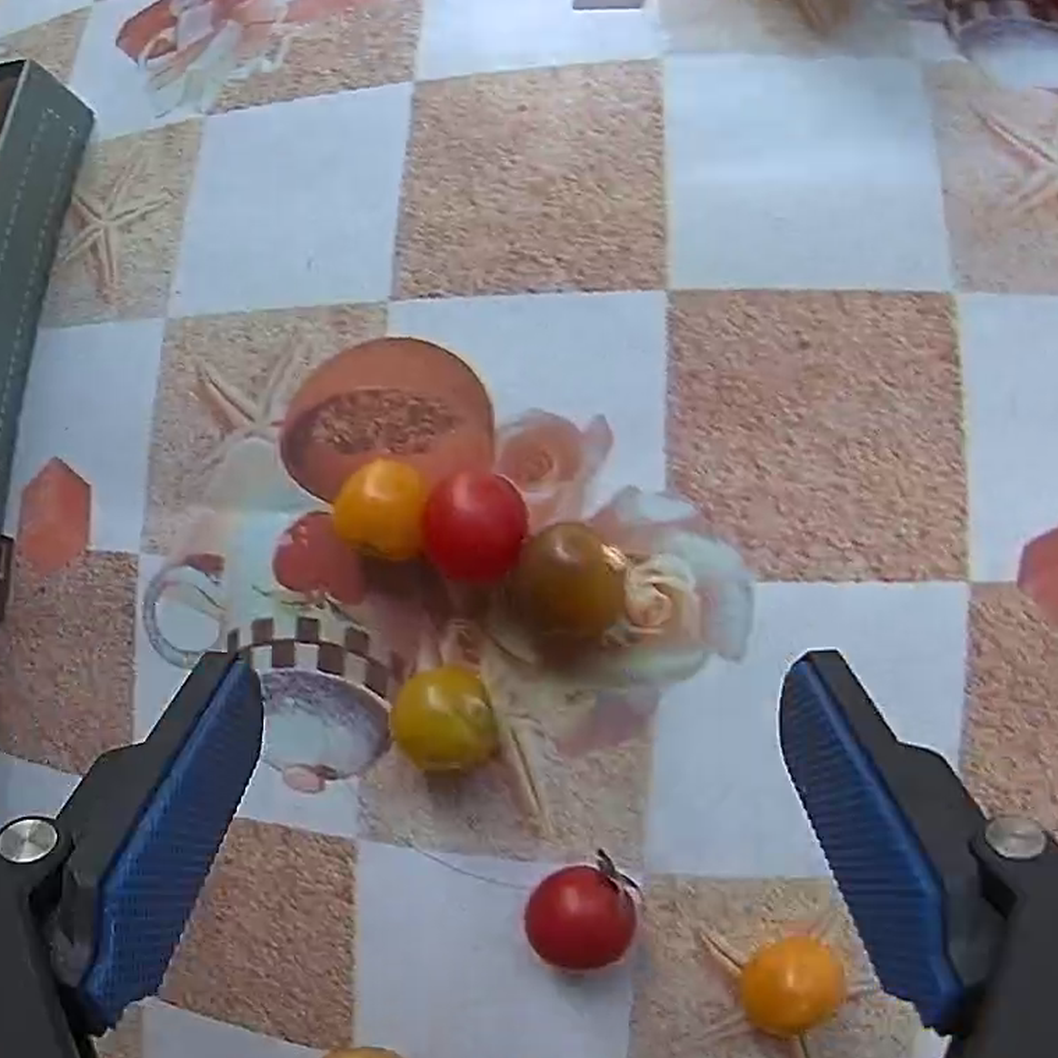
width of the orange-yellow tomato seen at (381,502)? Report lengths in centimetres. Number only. 1.9
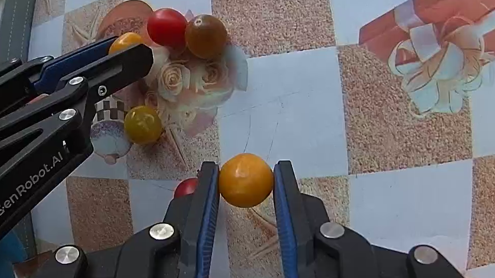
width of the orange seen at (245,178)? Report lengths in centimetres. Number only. 2.1
